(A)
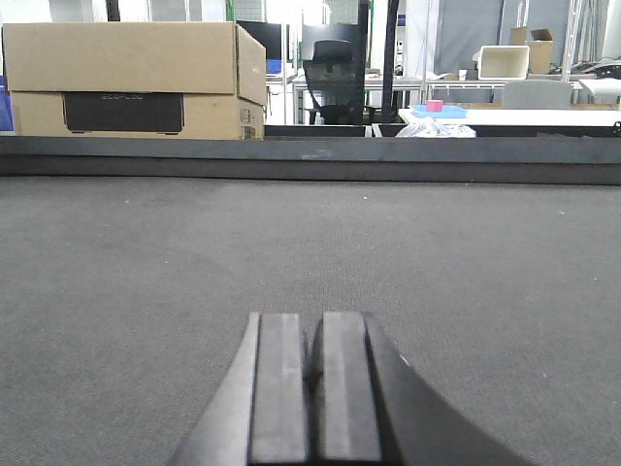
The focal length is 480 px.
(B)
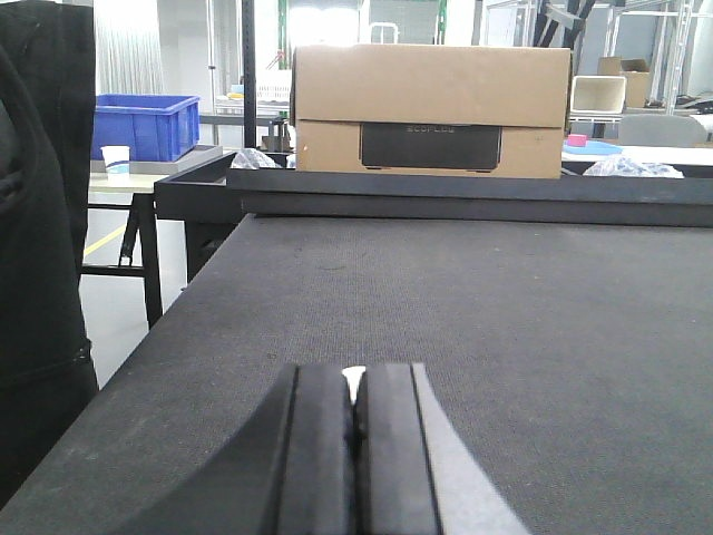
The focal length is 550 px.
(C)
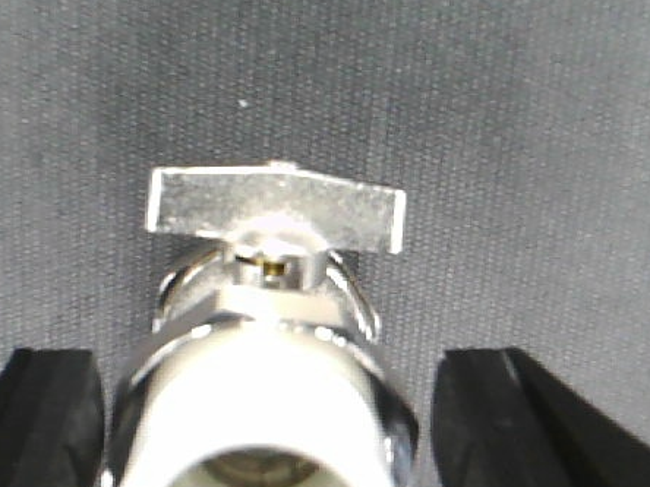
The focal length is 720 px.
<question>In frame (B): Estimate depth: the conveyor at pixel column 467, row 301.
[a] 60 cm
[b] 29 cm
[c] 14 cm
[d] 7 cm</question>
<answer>a</answer>
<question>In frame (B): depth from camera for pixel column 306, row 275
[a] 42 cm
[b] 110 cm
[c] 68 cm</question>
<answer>c</answer>
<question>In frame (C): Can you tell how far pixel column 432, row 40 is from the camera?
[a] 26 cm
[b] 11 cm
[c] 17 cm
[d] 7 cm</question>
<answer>c</answer>
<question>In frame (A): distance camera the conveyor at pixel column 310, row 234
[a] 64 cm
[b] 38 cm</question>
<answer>a</answer>
